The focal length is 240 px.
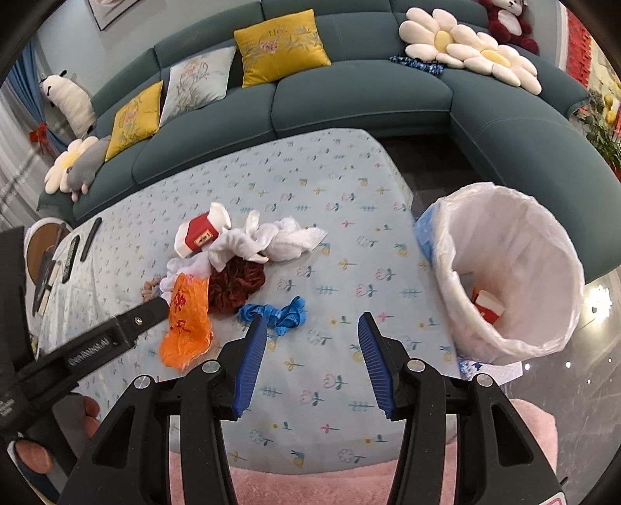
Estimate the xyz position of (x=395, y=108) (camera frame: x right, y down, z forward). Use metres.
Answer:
(0.295, -0.542, 0.692)

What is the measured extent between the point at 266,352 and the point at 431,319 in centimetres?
18.7

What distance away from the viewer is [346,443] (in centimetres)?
18.8

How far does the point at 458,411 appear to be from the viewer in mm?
63

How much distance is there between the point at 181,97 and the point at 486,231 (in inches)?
51.26

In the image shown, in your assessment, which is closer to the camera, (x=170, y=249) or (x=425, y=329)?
(x=425, y=329)

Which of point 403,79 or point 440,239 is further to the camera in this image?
point 403,79

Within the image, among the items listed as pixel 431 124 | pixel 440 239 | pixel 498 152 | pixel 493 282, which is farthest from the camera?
pixel 431 124

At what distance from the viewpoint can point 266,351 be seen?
0.837 feet

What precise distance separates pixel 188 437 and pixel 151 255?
0.434 metres

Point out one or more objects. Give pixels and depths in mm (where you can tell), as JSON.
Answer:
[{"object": "red cup", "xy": [489, 306], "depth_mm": 356}, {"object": "white-lined bin", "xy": [512, 272], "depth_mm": 325}, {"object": "teal sectional sofa", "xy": [349, 89], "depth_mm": 689}, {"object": "small round side table", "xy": [42, 248]}, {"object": "blue strip", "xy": [275, 310], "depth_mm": 261}]

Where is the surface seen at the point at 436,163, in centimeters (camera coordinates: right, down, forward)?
(57.6, -45.4, 94.8)

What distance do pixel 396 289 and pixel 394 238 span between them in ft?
0.234

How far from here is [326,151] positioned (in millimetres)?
419

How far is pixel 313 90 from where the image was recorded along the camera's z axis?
72.0 cm

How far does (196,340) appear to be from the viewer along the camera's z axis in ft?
0.818

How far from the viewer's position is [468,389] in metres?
0.066

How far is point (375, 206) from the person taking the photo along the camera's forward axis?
32.8 cm
